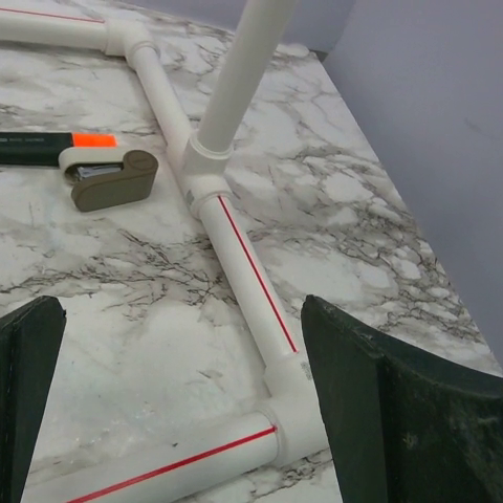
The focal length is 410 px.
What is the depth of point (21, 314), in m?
0.123
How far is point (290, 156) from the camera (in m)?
0.405
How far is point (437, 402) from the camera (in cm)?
6.5
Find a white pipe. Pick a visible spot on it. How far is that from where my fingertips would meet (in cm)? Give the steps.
Where the fingertips would meet: at (179, 308), depth ≈ 14.9 cm
White pipe: at (263, 21), depth ≈ 22.1 cm
Ahead = object depth − fingertip depth = 22.1 − 14.9 = 7.2 cm
Right of the fingertips ≈ 4.2 cm
Down from the fingertips ≈ -14.6 cm
Distance = √(ahead² + right² + down²) = √(7.2² + 4.2² + (-14.6)²) = 16.8 cm
